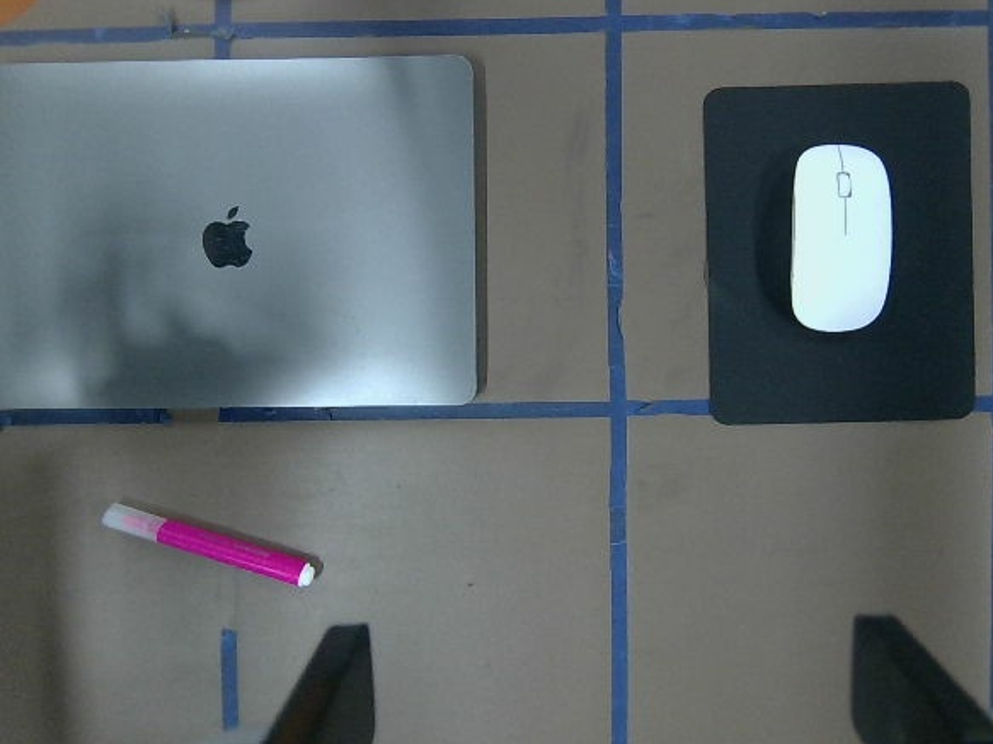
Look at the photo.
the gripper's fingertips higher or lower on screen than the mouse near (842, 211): lower
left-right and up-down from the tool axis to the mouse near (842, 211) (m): right 0.160 and up 0.106
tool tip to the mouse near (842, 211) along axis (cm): 32.0
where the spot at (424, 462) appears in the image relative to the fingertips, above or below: above
